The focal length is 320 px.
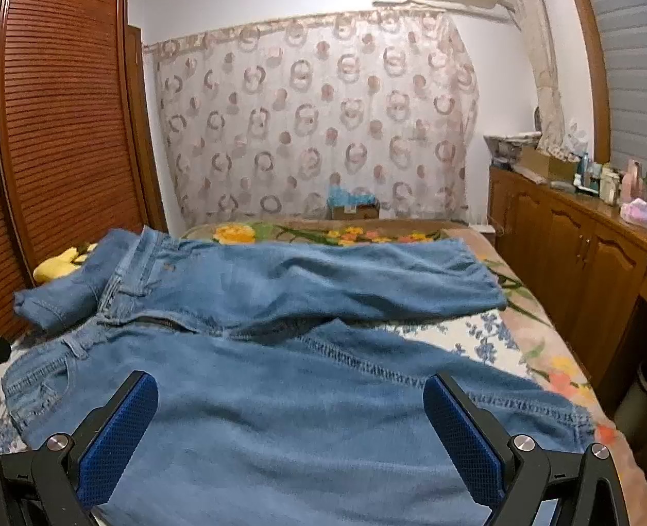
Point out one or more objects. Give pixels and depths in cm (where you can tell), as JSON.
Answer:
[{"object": "slatted wooden wardrobe", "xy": [35, 139], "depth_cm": 67.6}, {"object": "pants", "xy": [293, 423]}, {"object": "wooden cabinet", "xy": [576, 263]}, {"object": "patterned curtain", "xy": [319, 129], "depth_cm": 197.7}]

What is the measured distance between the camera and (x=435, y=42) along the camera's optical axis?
5.410 ft

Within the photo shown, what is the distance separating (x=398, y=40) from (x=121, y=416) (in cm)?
225.1

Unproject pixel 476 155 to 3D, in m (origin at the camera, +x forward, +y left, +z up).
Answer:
(1.896, -1.018, 0.716)

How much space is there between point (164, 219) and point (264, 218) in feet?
2.560

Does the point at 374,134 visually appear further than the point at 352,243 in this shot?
Yes

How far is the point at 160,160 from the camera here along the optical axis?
212.4 centimetres

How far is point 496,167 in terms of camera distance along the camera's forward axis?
1.822 metres

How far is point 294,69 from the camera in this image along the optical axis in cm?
183.4

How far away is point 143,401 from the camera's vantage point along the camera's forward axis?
9.3 centimetres

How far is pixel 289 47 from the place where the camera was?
1776 mm

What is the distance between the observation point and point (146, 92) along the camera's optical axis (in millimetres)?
1889

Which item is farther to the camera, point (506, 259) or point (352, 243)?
point (506, 259)

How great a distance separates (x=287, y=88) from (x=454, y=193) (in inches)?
49.87

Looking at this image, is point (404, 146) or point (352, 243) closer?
point (352, 243)

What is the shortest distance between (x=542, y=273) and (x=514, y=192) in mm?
517

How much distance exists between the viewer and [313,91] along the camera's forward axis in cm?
188.7

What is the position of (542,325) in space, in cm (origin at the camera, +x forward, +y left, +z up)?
(61.8, -51.1, -13.0)
